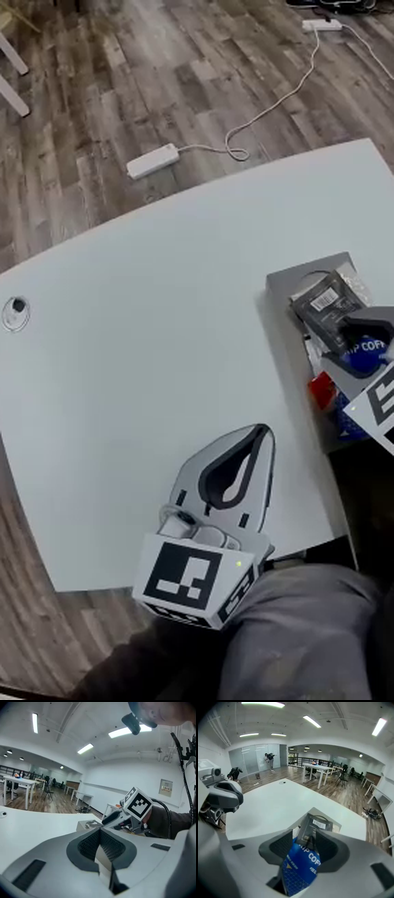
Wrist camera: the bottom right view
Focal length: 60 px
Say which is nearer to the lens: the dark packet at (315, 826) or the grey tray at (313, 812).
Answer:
The dark packet
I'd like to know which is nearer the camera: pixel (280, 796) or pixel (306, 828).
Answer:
Pixel (306, 828)
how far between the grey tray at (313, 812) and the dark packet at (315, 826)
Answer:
5.3 cm
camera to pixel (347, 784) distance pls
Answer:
247.8 cm
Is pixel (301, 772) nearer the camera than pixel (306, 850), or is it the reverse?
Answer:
Pixel (306, 850)
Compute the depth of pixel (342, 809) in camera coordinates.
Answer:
27.2 cm
